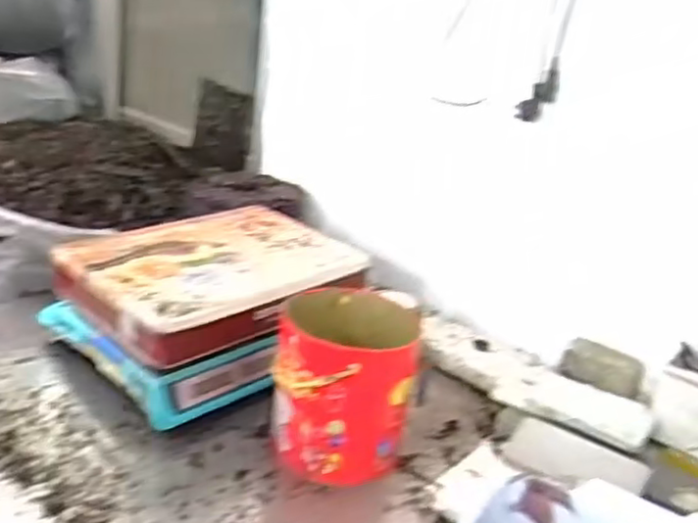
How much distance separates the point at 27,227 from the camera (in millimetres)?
1086

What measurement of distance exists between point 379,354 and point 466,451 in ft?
0.725

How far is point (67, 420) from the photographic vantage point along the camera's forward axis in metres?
0.844

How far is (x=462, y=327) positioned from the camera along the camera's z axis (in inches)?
44.33

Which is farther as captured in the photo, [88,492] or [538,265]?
[538,265]

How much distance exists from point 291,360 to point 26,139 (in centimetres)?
80.5

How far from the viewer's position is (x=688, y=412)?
839 millimetres

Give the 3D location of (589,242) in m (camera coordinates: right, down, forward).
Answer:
(0.340, -0.027, 0.972)

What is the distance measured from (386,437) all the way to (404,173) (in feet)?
1.748

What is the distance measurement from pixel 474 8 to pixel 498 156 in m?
0.218

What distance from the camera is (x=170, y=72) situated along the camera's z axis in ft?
5.520

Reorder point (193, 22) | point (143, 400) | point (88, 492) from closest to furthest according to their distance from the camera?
point (88, 492)
point (143, 400)
point (193, 22)

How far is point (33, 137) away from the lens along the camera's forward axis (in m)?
1.288

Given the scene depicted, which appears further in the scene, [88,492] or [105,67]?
[105,67]

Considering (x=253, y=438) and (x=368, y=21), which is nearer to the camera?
(x=253, y=438)

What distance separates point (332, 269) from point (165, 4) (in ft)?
3.249

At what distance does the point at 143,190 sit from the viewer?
4.106 ft

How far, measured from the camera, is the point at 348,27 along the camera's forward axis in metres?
1.199

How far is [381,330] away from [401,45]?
537 millimetres

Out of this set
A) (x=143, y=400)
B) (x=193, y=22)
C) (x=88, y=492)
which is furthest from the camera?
(x=193, y=22)

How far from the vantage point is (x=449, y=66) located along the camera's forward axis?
1.072m

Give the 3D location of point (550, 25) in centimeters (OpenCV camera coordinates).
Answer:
(27.2, -31.8, 93.0)

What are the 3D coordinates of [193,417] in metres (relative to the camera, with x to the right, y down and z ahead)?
(-0.196, 0.197, 0.868)
